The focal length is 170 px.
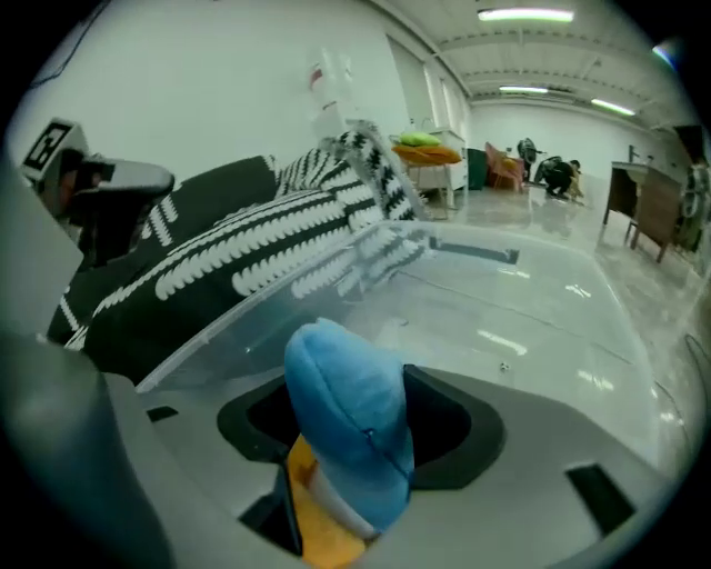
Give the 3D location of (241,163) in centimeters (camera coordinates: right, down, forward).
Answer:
(-55.2, -57.2, 61.2)

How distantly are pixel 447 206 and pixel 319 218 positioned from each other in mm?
1671

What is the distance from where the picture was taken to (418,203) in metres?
0.441

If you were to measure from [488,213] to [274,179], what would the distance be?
1631mm

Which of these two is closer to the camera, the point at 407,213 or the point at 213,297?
the point at 213,297

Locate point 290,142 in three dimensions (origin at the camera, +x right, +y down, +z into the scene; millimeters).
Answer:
(-386, -817, 774)

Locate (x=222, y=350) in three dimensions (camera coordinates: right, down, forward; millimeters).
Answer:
(-181, 91, 182)

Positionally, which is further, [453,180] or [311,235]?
[453,180]

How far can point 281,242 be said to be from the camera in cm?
29.0

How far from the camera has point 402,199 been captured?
1.412 ft

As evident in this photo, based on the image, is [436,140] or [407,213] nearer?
[407,213]

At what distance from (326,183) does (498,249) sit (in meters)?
0.408

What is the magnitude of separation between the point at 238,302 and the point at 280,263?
0.329ft

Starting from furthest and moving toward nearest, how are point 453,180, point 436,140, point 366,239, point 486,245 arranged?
point 453,180 → point 436,140 → point 366,239 → point 486,245

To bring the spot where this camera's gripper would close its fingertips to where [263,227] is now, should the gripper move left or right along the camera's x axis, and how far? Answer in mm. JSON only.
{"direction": "left", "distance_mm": 161}

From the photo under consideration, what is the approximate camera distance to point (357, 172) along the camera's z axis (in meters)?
0.403

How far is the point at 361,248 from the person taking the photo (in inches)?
13.80

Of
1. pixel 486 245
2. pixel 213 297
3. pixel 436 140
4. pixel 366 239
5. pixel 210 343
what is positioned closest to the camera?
pixel 210 343

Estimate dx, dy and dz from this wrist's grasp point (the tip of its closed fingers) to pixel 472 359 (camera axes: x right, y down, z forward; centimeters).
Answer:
(27.9, 12.7, 22.3)

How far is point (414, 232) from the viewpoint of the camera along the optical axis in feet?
1.092

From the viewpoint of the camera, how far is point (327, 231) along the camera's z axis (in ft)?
1.140

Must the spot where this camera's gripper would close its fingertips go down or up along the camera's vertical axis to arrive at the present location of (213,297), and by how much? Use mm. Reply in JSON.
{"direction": "up", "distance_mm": 30}

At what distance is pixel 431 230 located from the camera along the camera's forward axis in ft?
1.009

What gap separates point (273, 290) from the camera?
22.9cm

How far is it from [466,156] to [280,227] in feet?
8.856

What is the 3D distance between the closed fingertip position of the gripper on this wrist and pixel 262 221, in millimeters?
294

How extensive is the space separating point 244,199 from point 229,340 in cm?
71.9
